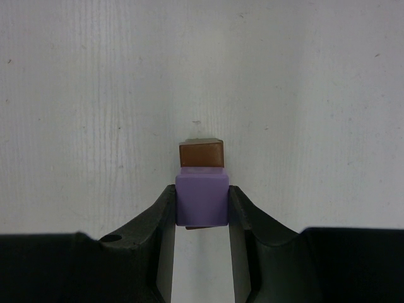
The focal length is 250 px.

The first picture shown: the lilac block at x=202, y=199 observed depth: 13.7 cm
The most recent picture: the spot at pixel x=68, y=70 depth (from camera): 20.3 cm
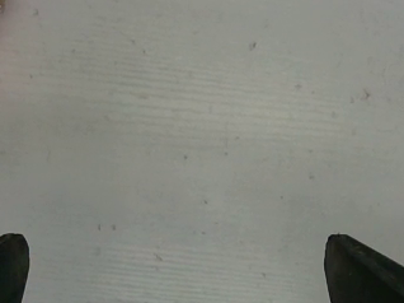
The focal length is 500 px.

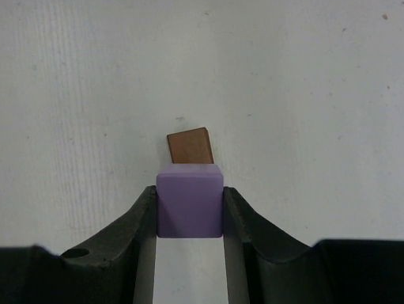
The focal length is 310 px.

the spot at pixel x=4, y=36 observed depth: 25.8 cm
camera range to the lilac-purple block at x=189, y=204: 13.4 cm
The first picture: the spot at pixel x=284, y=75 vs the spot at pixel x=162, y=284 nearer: The spot at pixel x=162, y=284
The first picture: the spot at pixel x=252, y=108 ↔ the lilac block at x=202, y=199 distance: 11.7 cm
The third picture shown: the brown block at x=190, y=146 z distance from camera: 22.7 cm
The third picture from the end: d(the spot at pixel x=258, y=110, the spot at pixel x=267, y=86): 2.3 cm
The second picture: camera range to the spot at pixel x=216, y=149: 27.9 cm
